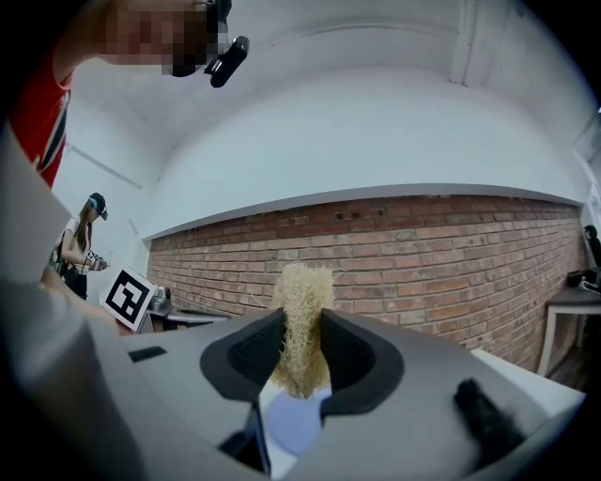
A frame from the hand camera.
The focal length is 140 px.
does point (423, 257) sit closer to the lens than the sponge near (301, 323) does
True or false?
False.

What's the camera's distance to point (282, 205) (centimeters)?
69.2 cm.

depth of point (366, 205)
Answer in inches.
25.4 in.

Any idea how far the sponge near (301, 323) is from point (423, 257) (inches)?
26.0 in.

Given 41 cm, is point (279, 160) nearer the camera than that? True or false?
False.

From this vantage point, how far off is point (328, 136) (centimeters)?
66.2 cm.

